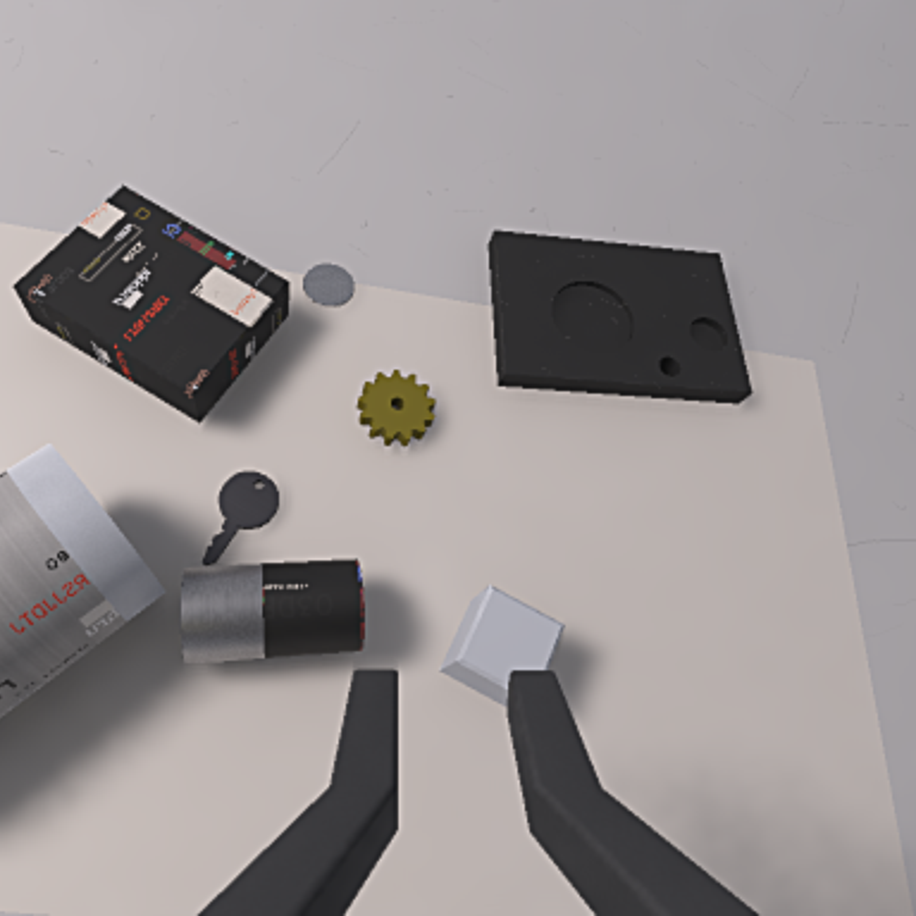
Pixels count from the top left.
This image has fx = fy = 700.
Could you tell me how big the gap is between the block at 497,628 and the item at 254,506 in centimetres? 8.5 cm
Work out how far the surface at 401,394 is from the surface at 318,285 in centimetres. 7.0 cm
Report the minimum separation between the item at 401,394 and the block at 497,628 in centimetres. 7.0 cm
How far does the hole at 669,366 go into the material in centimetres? 1.0 cm
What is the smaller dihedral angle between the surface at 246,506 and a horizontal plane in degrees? 0 deg
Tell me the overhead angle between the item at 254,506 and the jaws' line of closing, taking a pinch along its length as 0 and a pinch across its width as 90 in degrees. 83 deg
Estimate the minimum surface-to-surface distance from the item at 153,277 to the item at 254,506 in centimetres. 2.8 cm
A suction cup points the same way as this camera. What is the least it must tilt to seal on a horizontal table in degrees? 27 deg
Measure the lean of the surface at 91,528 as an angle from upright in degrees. 69 deg
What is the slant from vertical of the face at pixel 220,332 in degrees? 90 deg
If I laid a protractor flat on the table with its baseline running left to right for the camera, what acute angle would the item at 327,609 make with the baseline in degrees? 7 deg
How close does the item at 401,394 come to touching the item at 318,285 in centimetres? 4.2 cm
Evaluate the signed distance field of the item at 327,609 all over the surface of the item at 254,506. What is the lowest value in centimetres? 0.9 cm
